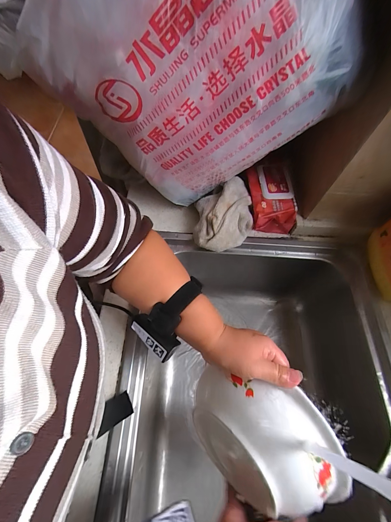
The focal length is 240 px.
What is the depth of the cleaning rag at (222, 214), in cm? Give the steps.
Endpoints: (230, 179), (230, 249)
Real size ≈ 14.1 cm
Size in pixels = 249 − 179 = 70 px
Depth = focal length × real size ÷ size in pixels = 240 × 14.1 ÷ 70 = 48.3 cm
